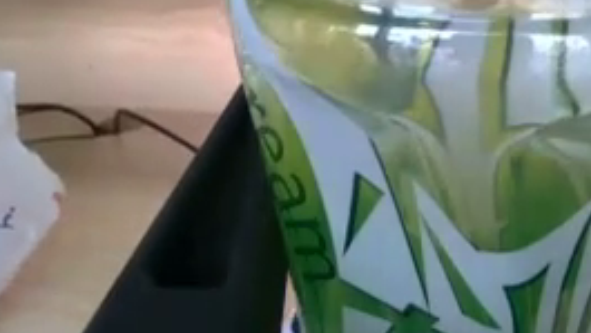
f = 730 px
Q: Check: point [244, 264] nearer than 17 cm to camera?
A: Yes
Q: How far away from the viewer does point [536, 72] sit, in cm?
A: I'd say 7.3 cm.
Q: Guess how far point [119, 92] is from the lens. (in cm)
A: About 75.7 cm from the camera.
